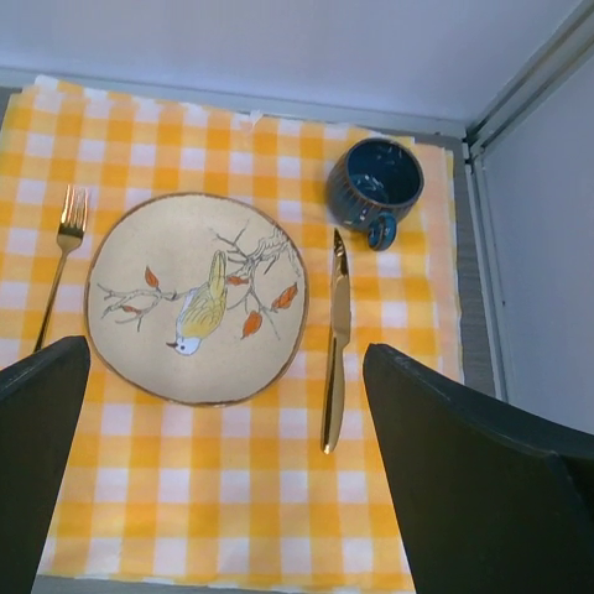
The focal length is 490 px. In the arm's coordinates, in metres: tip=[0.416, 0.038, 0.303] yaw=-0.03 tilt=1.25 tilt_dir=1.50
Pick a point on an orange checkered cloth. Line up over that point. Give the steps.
Orange checkered cloth: pixel (178, 494)
Spot straight below the gripper: (190, 436)
Gap right in the image ≈ -0.009 m
Gap up in the image ≈ -0.045 m
Image right, in the arm's axes = (cos(yaw), sin(yaw)) = (cos(-0.03), sin(-0.03)) = (1.000, -0.030)
Image up, in the arm's axes = (-sin(yaw), cos(yaw)) = (0.030, 1.000)
Move = gap right · image right + gap up · image up = -0.009 · (1.000, -0.030) + (-0.045) · (0.030, 1.000) = (-0.010, -0.045) m
Target = tip + move = (0.416, 0.038) + (-0.010, -0.045) = (0.406, -0.007) m
Distance to move = √((-0.010)² + (-0.045)²) = 0.046 m
Lined up before moving (within 0.02 m)? 0.046 ≥ 0.02, so no
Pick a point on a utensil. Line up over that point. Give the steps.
Utensil: pixel (342, 287)
Spot straight below the gripper: (190, 436)
Gap right in the image ≈ 0.141 m
Gap up in the image ≈ 0.141 m
Image right, in the arm's axes = (cos(yaw), sin(yaw)) = (cos(-0.03), sin(-0.03)) = (1.000, -0.030)
Image up, in the arm's axes = (-sin(yaw), cos(yaw)) = (0.030, 1.000)
Move = gap right · image right + gap up · image up = 0.141 · (1.000, -0.030) + 0.141 · (0.030, 1.000) = (0.145, 0.137) m
Target = tip + move = (0.416, 0.038) + (0.145, 0.137) = (0.561, 0.175) m
Distance to move = √(0.145² + 0.137²) = 0.199 m
Lined up before moving (within 0.02 m)? 0.199 ≥ 0.02, so no
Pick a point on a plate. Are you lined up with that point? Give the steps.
Plate: pixel (196, 293)
Spot straight below the gripper: (190, 436)
Gap right in the image ≈ -0.001 m
Gap up in the image ≈ 0.125 m
Image right, in the arm's axes = (cos(yaw), sin(yaw)) = (cos(-0.03), sin(-0.03)) = (1.000, -0.030)
Image up, in the arm's axes = (-sin(yaw), cos(yaw)) = (0.030, 1.000)
Move = gap right · image right + gap up · image up = -0.001 · (1.000, -0.030) + 0.125 · (0.030, 1.000) = (0.003, 0.125) m
Target = tip + move = (0.416, 0.038) + (0.003, 0.125) = (0.419, 0.163) m
Distance to move = √(0.003² + 0.125²) = 0.125 m
Lined up (within 0.02 m)? 0.125 ≥ 0.02, so no
